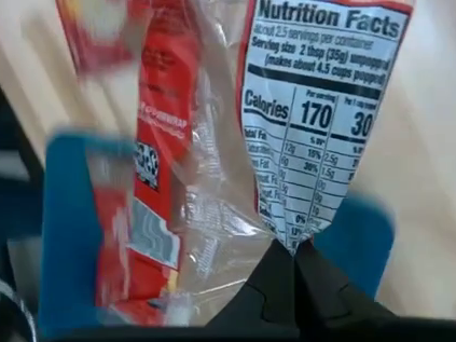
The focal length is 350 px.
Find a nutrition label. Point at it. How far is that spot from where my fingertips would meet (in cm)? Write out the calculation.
Where the fingertips would meet: at (279, 255), depth: about 10.9 cm
Nutrition label: at (322, 48), depth: about 8.5 cm
Forward = object depth - fingertip depth = 8.5 - 10.9 = -2.4 cm
Right of the fingertips: about 0.8 cm
Down from the fingertips: about -5.5 cm
Straight-line distance = sqrt(forward^2 + right^2 + down^2) = sqrt((-2.4)^2 + 0.8^2 + (-5.5)^2) = 6.1 cm
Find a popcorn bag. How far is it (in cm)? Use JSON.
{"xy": [264, 70], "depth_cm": 9.1}
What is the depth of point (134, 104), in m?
0.298
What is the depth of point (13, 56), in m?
0.325
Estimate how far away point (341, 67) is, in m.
0.085
